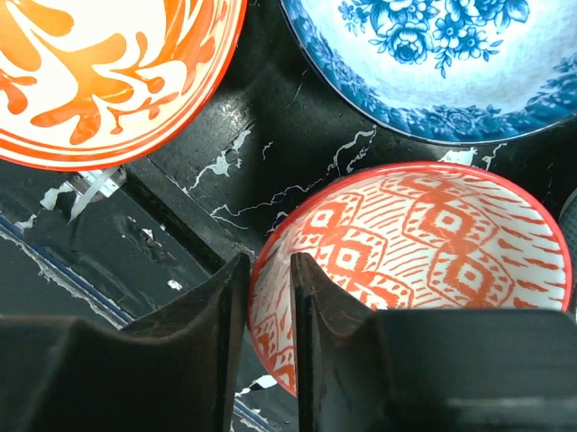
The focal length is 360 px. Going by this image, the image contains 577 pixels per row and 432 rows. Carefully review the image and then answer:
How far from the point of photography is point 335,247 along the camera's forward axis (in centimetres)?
16.0

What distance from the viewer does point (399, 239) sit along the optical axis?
0.158 m

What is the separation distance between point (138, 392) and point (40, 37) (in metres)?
0.144

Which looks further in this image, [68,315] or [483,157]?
[68,315]

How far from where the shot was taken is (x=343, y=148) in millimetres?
163

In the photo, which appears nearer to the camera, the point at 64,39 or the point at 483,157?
the point at 64,39

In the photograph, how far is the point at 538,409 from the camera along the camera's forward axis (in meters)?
0.029

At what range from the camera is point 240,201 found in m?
0.175

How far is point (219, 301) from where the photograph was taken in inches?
3.55

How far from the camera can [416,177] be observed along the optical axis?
0.432 feet

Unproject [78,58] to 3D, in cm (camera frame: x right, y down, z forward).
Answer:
(-7.9, -6.0, 13.2)

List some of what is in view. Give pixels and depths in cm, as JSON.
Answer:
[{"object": "dark red bowl", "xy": [433, 242], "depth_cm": 15.5}, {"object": "black rail", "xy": [171, 216], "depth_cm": 18.5}]

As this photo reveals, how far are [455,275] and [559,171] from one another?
72mm

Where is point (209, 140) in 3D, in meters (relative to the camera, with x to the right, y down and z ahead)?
(-0.037, -0.036, 0.163)

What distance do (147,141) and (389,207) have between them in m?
0.097

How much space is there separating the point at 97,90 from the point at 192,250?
0.092 metres

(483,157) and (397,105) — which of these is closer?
(397,105)

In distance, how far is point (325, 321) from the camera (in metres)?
0.074
